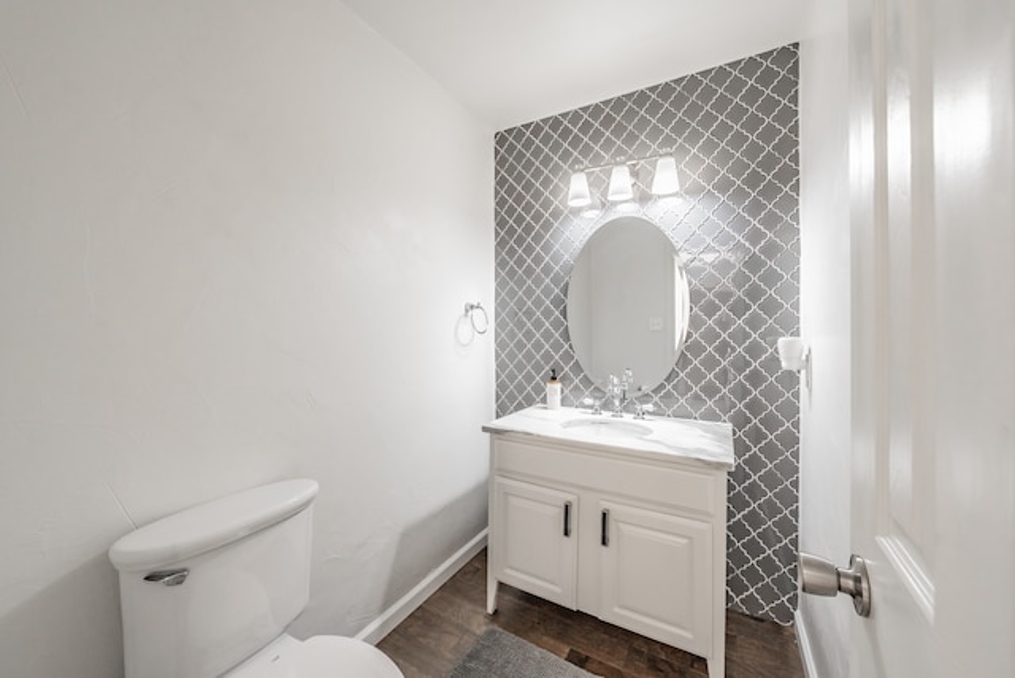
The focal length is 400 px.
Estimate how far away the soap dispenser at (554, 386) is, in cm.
215.2
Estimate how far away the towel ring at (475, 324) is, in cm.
230.1
